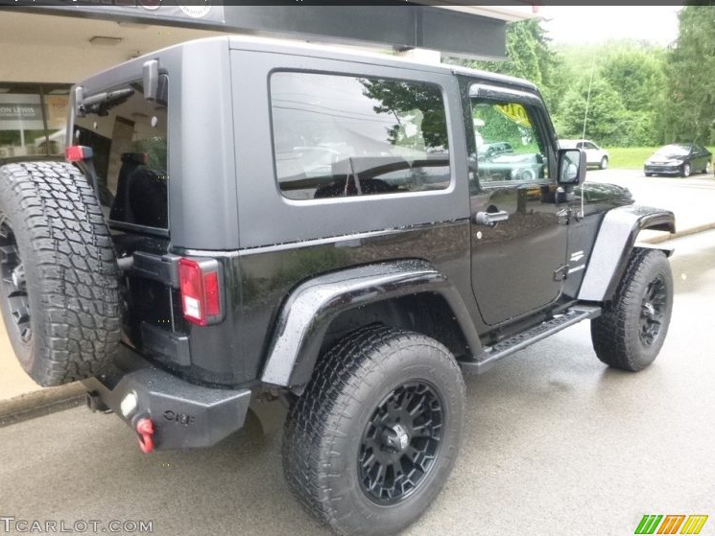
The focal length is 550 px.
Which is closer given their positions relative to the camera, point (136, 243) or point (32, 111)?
point (136, 243)

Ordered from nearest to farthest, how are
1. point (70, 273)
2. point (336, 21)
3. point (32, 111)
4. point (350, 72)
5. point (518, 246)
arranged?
1. point (70, 273)
2. point (350, 72)
3. point (518, 246)
4. point (336, 21)
5. point (32, 111)

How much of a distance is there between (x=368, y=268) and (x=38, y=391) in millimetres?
2637

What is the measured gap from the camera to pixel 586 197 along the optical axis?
3712mm

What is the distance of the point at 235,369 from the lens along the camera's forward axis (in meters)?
2.05

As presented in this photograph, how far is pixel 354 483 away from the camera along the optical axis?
2196 mm

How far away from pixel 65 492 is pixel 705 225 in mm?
11877

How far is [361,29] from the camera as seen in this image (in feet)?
33.5

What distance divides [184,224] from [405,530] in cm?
165

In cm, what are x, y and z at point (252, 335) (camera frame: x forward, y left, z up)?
(206, 39, -25)

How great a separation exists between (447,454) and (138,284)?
158cm

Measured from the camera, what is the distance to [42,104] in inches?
459

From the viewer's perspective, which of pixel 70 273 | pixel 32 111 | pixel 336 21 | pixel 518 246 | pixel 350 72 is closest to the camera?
pixel 70 273

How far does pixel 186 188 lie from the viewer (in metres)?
1.97

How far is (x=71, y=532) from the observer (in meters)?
2.46

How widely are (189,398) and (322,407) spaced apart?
0.51 meters

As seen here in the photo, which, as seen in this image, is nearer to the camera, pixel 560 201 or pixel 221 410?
pixel 221 410

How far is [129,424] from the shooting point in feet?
7.02

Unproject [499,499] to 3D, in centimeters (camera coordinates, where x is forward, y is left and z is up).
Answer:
(267, -69, -112)

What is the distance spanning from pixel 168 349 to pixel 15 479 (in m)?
1.47

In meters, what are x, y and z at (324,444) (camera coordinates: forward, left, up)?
(2.12, 0.13, -0.68)

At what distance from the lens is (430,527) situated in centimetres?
249

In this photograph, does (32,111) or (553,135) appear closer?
(553,135)
